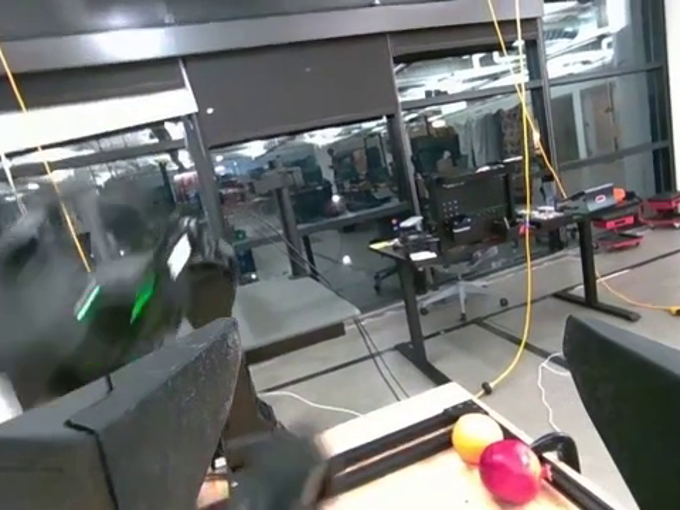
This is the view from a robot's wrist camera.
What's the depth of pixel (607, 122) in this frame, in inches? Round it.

About 182 inches from the camera.

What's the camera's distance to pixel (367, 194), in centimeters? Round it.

Pixel (367, 194) sits about 394 centimeters away.

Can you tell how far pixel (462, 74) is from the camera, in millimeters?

Estimated at 4011 millimeters.

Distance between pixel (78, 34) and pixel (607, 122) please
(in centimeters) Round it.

My estimate is 476 centimeters.

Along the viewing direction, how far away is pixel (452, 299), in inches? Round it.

154 inches.

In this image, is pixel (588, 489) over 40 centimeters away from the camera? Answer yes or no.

yes

